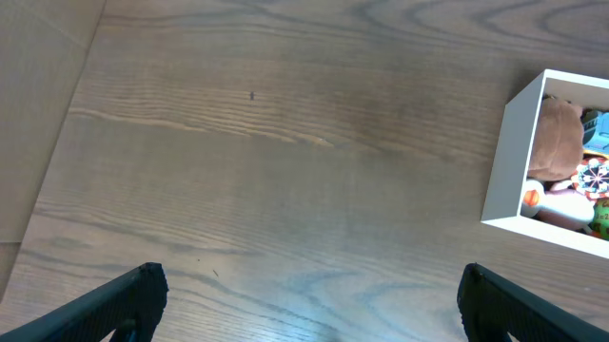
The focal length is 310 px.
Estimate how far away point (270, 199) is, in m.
0.486
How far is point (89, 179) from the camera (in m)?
0.543
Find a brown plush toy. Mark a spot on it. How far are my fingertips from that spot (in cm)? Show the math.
Where the fingertips would meet: at (303, 280), depth ~ 9.5 cm
Brown plush toy: at (557, 155), depth ~ 36.9 cm
Ahead = object depth - fingertip depth = 36.9 - 9.5 = 27.4 cm
Right of the fingertips ~ 30.4 cm
Down from the fingertips ~ -5.3 cm
Straight-line distance = sqrt(ahead**2 + right**2 + down**2) = sqrt(27.4**2 + 30.4**2 + (-5.3)**2) = 41.3 cm
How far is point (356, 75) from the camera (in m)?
0.512
